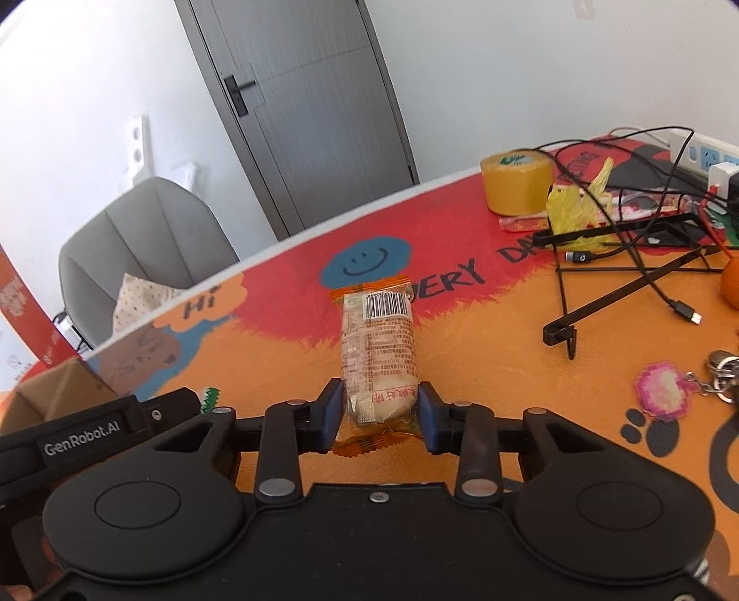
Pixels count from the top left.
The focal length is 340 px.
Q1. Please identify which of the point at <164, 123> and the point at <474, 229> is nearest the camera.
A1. The point at <474, 229>.

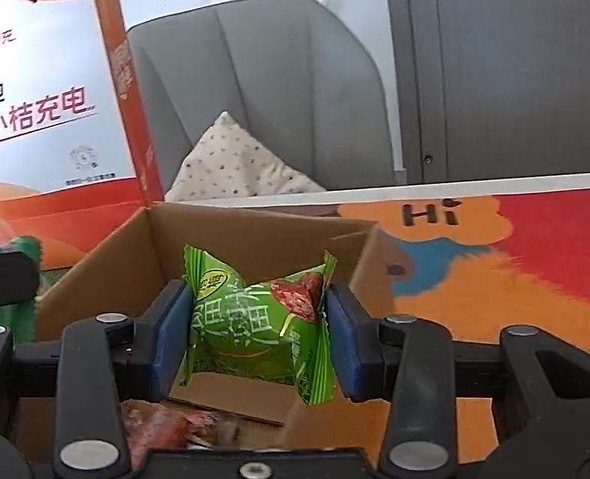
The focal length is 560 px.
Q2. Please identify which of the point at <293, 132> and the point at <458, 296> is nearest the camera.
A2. The point at <458, 296>.

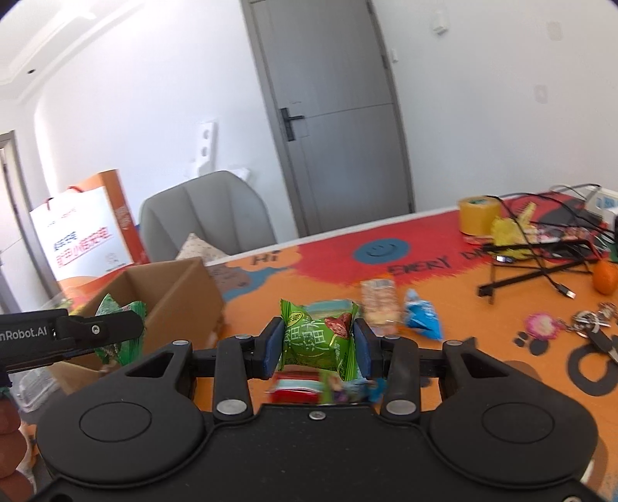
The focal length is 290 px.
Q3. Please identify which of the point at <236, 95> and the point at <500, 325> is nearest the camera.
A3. The point at <500, 325>.

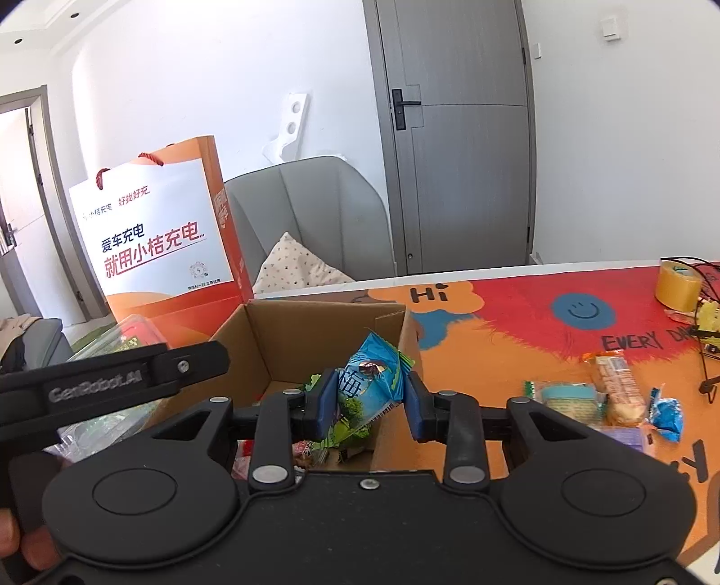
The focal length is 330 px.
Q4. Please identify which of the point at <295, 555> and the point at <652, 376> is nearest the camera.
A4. The point at <295, 555>.

